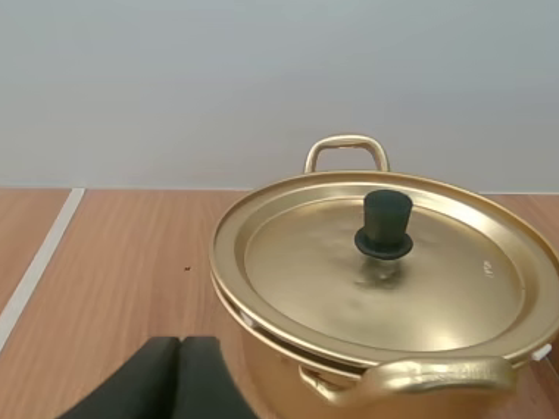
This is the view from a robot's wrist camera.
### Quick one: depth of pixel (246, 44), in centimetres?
43.1 cm

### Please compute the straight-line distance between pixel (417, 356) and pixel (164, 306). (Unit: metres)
0.194 m

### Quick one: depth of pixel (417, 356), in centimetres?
20.1 cm

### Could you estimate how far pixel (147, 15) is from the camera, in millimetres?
416 mm

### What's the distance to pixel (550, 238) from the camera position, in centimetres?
44.2 cm

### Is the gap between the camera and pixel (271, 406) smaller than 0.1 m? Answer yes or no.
no

